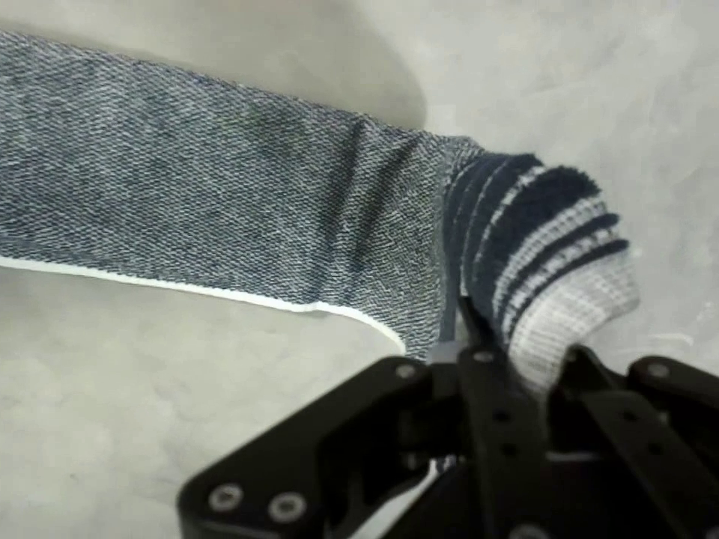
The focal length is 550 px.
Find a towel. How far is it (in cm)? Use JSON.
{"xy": [124, 169], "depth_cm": 36.2}
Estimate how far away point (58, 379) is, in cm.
42.7
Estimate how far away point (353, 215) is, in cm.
40.5
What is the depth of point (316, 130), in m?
0.376
